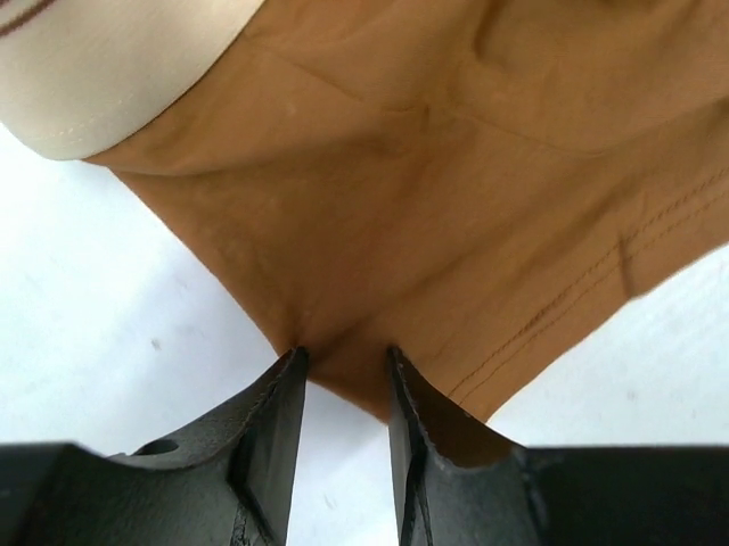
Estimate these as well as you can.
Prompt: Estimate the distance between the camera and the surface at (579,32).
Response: Around 4.3 in

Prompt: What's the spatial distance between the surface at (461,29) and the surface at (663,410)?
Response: Around 5.9 in

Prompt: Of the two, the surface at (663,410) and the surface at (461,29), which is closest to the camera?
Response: The surface at (461,29)

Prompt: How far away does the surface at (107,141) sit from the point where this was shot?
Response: Around 4.5 in

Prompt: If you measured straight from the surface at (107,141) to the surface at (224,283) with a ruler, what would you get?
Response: Around 1.9 in

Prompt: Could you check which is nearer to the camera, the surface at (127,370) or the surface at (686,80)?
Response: The surface at (686,80)

